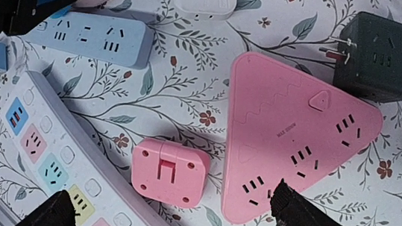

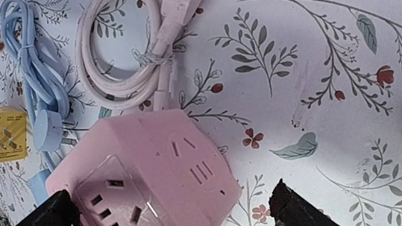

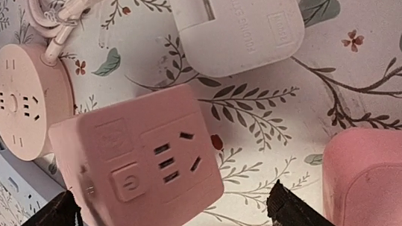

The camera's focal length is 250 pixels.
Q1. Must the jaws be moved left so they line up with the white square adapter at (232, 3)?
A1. Nope.

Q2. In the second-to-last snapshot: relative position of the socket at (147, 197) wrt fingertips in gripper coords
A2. 0.009 metres left, then 0.018 metres up, then 0.009 metres back.

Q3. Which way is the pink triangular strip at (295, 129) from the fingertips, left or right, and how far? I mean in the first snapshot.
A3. 0.089 metres right.

